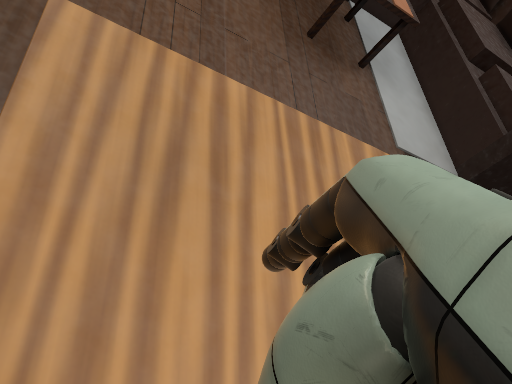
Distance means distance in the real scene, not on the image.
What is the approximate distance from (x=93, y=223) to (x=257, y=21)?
7.968 ft

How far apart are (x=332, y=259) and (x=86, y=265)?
0.803 ft

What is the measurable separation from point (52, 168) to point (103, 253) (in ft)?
0.284

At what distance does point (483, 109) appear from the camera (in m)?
2.941

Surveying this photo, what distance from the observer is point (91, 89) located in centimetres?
45.3

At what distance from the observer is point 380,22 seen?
380.5cm

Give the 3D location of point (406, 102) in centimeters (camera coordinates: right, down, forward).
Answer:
(105.4, -62.7, 314.3)

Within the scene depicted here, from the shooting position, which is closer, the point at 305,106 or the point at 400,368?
the point at 400,368

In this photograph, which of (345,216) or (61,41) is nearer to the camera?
(345,216)

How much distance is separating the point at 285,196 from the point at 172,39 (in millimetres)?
1684

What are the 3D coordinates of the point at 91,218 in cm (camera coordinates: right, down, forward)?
(-13.7, 2.2, 37.5)

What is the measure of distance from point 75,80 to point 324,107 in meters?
2.128

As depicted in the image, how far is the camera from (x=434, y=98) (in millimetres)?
3335

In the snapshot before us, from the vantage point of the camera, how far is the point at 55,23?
1.559ft

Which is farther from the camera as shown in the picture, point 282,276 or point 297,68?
point 297,68

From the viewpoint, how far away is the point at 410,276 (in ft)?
0.260

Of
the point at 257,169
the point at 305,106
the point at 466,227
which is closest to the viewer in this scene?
the point at 466,227

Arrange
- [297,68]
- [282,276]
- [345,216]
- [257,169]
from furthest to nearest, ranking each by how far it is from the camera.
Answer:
[297,68] > [257,169] > [282,276] > [345,216]

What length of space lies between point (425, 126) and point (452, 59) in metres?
0.622

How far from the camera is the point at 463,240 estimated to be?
0.074 metres

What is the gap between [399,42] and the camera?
3.800 meters

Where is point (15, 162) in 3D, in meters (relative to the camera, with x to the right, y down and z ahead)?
(-0.195, -0.024, 0.364)

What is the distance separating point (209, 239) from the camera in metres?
0.434
